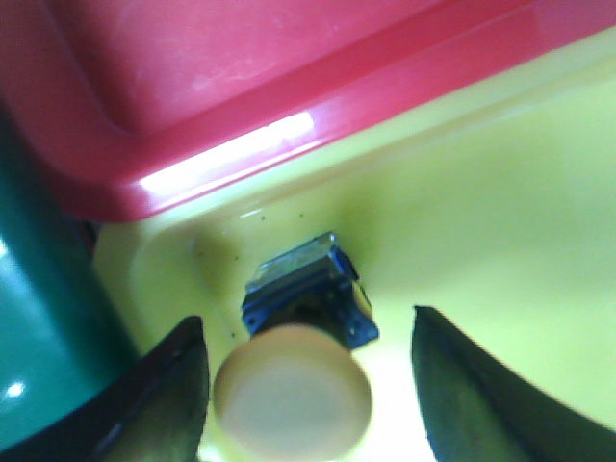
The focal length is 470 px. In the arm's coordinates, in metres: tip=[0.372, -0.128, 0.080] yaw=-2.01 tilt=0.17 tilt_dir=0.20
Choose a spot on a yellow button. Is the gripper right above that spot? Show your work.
Yellow button: pixel (295, 398)
Going straight down, the gripper lands at: (317, 349)
Offset right in the image ≈ -0.004 m
Offset up in the image ≈ -0.008 m
Image right, in the arm's axes = (cos(yaw), sin(yaw)) = (cos(-2.01), sin(-2.01)) = (-0.425, -0.905)
Image up, in the arm's axes = (-sin(yaw), cos(yaw)) = (0.905, -0.425)
Move = offset right × image right + offset up × image up = -0.004 × (-0.425, -0.905) + (-0.008) × (0.905, -0.425) = (-0.006, 0.007) m
Goal = tip + move = (0.372, -0.128) + (-0.006, 0.007) = (0.366, -0.121) m
Length of the move = √((-0.006)² + 0.007²) = 0.009 m
Lined up (within 0.02 m)? 0.009 < 0.02, so yes
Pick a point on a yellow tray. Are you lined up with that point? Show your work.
Yellow tray: pixel (500, 183)
Going straight down, the gripper lands at: (317, 349)
Offset right in the image ≈ 0.060 m
Offset up in the image ≈ 0.030 m
Image right, in the arm's axes = (cos(yaw), sin(yaw)) = (cos(-2.01), sin(-2.01)) = (-0.425, -0.905)
Image up, in the arm's axes = (-sin(yaw), cos(yaw)) = (0.905, -0.425)
Move = offset right × image right + offset up × image up = 0.060 × (-0.425, -0.905) + 0.030 × (0.905, -0.425) = (0.002, -0.067) m
Goal = tip + move = (0.372, -0.128) + (0.002, -0.067) = (0.374, -0.195) m
Length of the move = √(0.002² + (-0.067)²) = 0.067 m
Lined up (within 0.02 m)? 0.067 ≥ 0.02, so no
